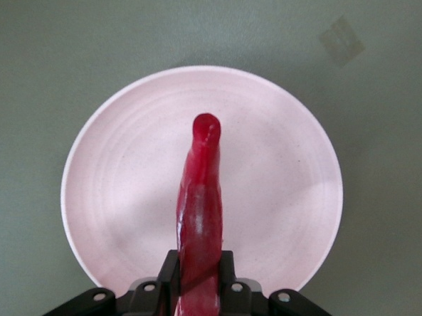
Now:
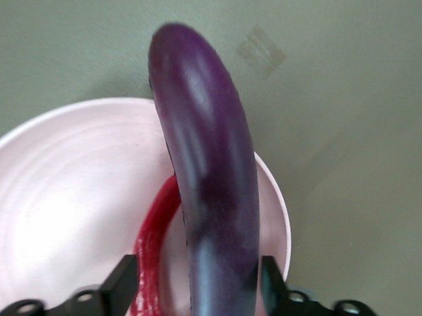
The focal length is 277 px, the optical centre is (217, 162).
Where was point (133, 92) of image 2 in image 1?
[223, 64]
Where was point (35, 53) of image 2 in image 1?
[150, 21]
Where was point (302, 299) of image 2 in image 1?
on the gripper
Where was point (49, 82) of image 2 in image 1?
[156, 48]
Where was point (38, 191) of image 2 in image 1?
[135, 138]
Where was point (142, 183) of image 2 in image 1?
hidden
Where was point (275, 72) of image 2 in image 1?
[351, 62]
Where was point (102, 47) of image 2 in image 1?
[204, 22]
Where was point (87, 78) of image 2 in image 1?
[187, 48]
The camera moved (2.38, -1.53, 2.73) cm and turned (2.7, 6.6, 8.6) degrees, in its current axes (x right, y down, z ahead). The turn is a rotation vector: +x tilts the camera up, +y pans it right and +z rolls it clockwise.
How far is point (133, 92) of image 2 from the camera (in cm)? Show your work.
Match in image 1: (223, 64)
Lens distortion: small
Without the rotation = (223, 64) rotated by (-2.7, -6.6, -8.6) degrees = (178, 80)
Shift in x = 178 - 133 = 45 px
Pixels from centre = 178 - 217 = -39 px
Depth = (focal length * move right - pixels from centre * move ahead) / shift = (277 * 2.38 - (-39) * 2.73) / 45 = (659.26 - (-106.47)) / 45 = 765.73 / 45 = 17.0 cm
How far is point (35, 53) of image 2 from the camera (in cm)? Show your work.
Match in image 1: (150, 21)
Lens distortion: small
Without the rotation = (150, 21) rotated by (-2.7, -6.6, -8.6) degrees = (97, 46)
Shift in x = 97 - 35 = 62 px
Pixels from centre = 97 - 217 = -120 px
Depth = (focal length * move right - pixels from centre * move ahead) / shift = (277 * 2.38 - (-120) * 2.73) / 62 = (659.26 - (-327.6)) / 62 = 986.86 / 62 = 15.9 cm
